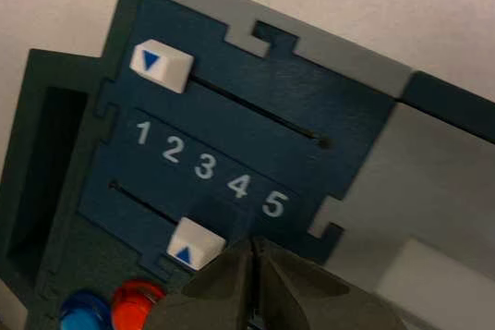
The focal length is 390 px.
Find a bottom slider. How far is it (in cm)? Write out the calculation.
Position in the image: (196, 244)
Edge pixels: (185, 264), (205, 228)
Span in the image = √((205 − 185)² + (264 − 228)²) = 41 px
Actual span ≈ 1.5 cm
Depth = focal length × actual span ÷ span in the image = 390 × 1.5 ÷ 41 = 14.3 cm
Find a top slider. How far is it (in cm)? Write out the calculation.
Position in the image: (161, 66)
Edge pixels: (133, 52), (187, 75)
Span in the image = √((187 − 133)² + (75 − 52)²) = 59 px
Actual span ≈ 2.0 cm
Depth = focal length × actual span ÷ span in the image = 390 × 2.0 ÷ 59 = 13.2 cm
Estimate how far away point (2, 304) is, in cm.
34.4
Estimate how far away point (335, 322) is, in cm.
7.7
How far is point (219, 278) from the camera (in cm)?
10.0
